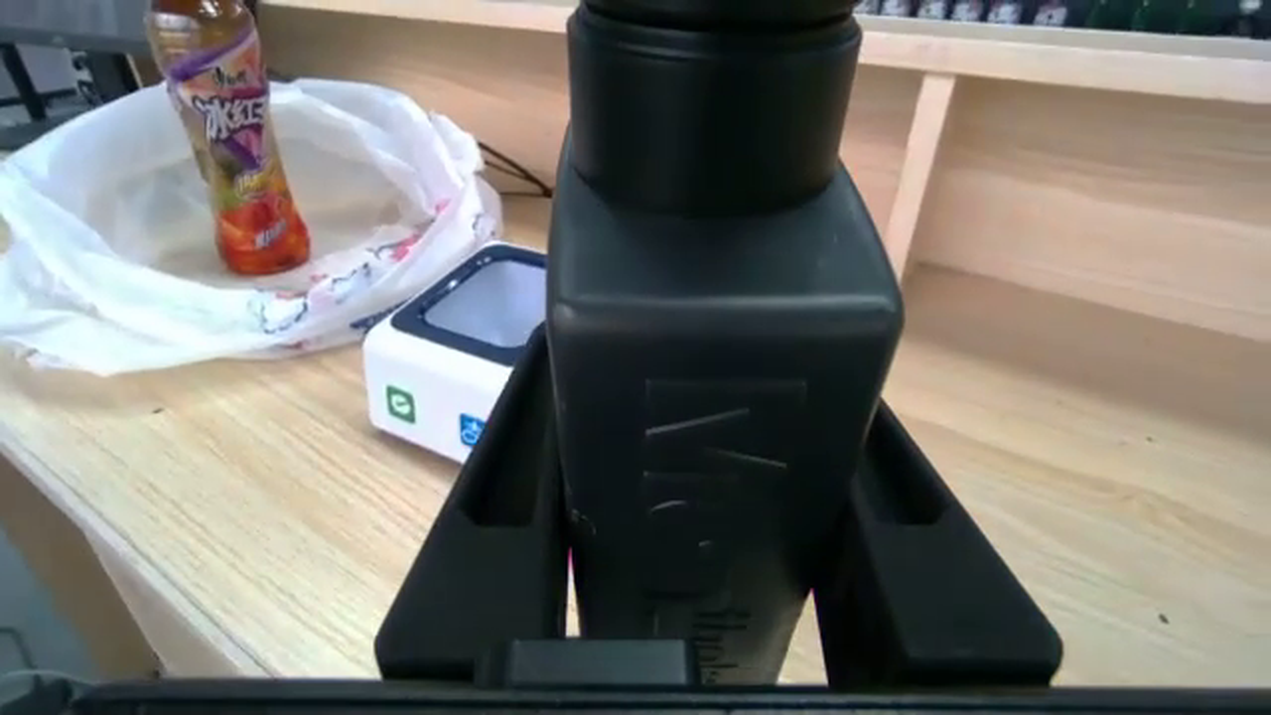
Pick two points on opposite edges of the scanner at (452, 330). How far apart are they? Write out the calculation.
Actual span ≈ 12.2 cm
Opposite edges: (396, 436), (498, 245)
Apparent span = √((498 − 396)² + (436 − 245)²) = 217 px
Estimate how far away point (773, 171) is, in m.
0.066
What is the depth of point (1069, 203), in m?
0.459
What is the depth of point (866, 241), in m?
0.066
